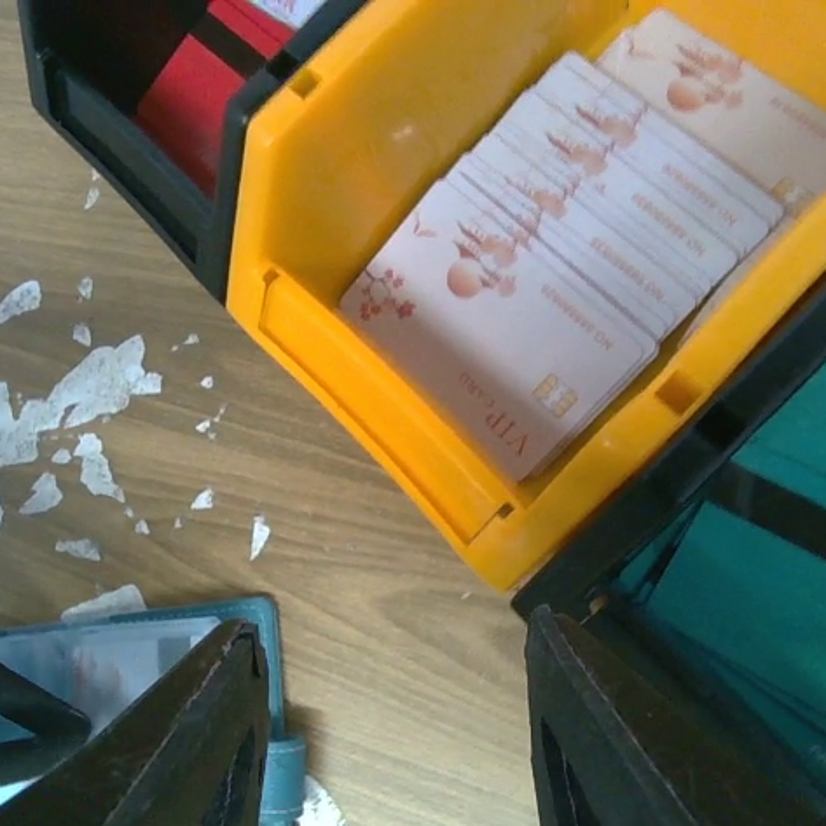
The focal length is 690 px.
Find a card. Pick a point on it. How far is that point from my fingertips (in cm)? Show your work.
Where the fingertips would meet: pixel (397, 656), depth ≈ 9.6 cm
Card: pixel (514, 353), depth ≈ 20.7 cm
Forward = object depth - fingertip depth = 20.7 - 9.6 = 11.1 cm
Right of the fingertips ≈ 3.6 cm
Down from the fingertips ≈ -5.4 cm
Straight-line distance = √(forward² + right² + down²) = √(11.1² + 3.6² + (-5.4)²) = 12.9 cm
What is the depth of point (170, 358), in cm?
25.0
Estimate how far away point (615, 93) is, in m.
0.212
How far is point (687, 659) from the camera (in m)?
0.177
